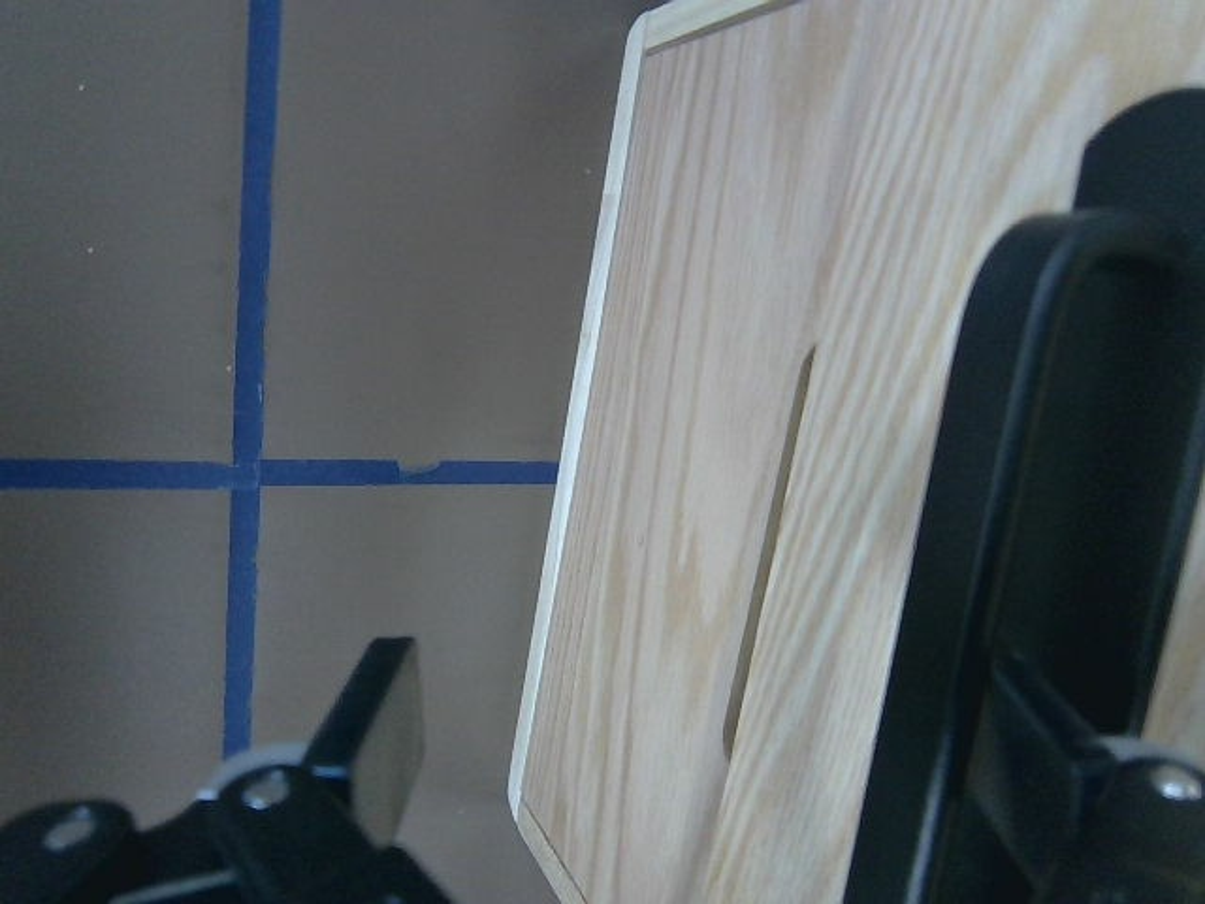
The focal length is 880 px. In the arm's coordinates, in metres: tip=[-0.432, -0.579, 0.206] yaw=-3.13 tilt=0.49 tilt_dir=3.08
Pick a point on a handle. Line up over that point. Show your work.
Handle: pixel (996, 567)
Spot straight below the gripper: (410, 440)
Error right in the picture ≈ 0.029 m
Error up in the picture ≈ 0.027 m (as if seen from straight overhead; perspective puts the point's pixel below the landing spot)
Picture right, in the arm's axes = (cos(yaw), sin(yaw)) = (cos(-3.13), sin(-3.13)) = (-1.000, -0.012)
Picture up, in the arm's axes = (-sin(yaw), cos(yaw)) = (0.012, -1.000)
Move = error right × picture right + error up × picture up = 0.029 × (-1.000, -0.012) + 0.027 × (0.012, -1.000) = (-0.029, -0.027) m
Goal = tip + move = (-0.432, -0.579) + (-0.029, -0.027) = (-0.461, -0.606) m
Length of the move = √((-0.029)² + (-0.027)²) = 0.040 m
Lined up before the move (within 0.02 m)? 0.040 ≥ 0.02, so no
